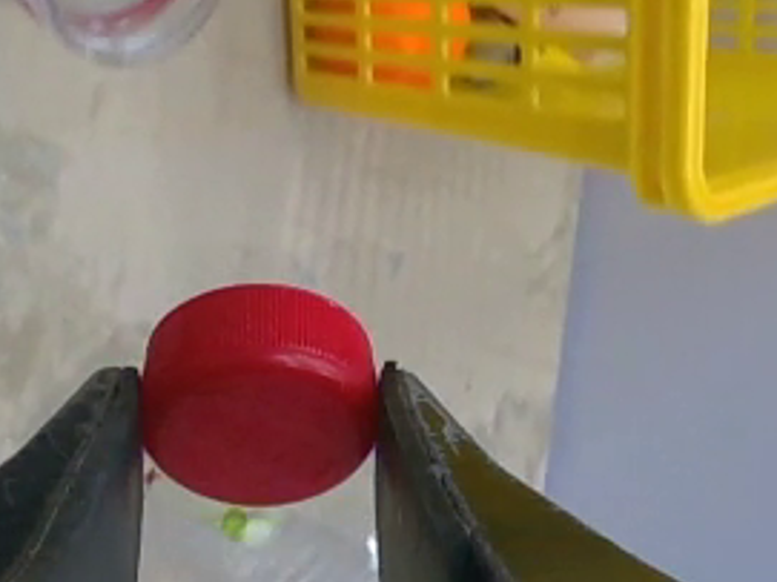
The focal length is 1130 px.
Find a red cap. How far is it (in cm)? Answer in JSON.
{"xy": [256, 394], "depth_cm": 13.6}
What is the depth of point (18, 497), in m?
0.100
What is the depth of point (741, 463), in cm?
69.6
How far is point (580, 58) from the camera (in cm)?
43.2
